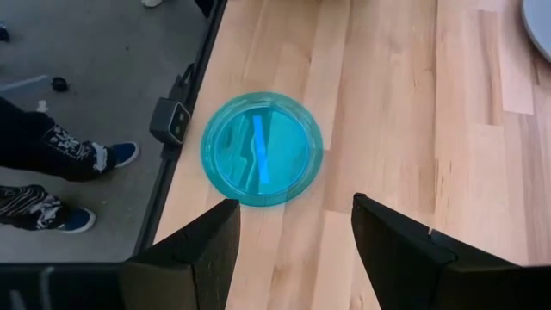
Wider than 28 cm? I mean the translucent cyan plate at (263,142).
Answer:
No
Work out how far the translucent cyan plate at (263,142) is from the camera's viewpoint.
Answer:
382 mm
